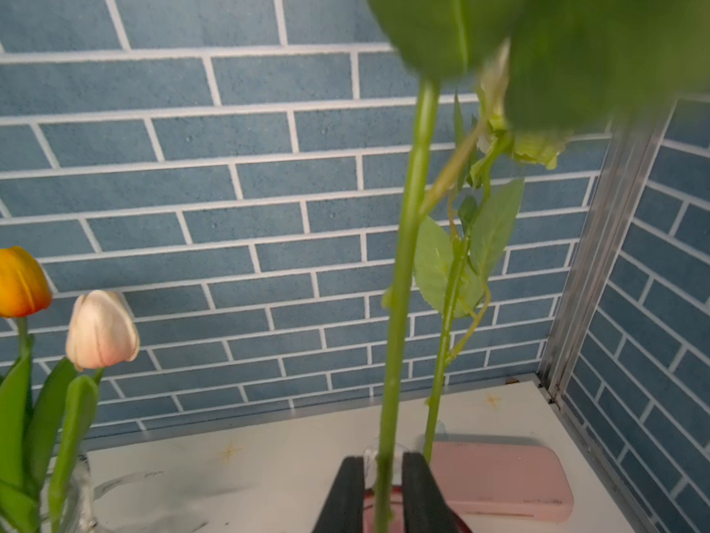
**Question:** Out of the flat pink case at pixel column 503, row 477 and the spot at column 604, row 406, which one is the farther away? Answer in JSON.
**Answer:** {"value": "spot at column 604, row 406"}

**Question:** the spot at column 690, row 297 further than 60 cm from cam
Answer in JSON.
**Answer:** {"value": false}

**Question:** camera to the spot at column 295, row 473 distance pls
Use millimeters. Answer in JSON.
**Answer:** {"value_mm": 418}

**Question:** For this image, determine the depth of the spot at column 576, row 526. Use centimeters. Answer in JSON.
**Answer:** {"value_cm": 34.1}

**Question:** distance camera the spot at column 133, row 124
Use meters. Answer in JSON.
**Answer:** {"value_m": 0.313}

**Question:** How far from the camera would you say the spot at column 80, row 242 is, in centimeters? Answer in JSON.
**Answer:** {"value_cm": 35.9}

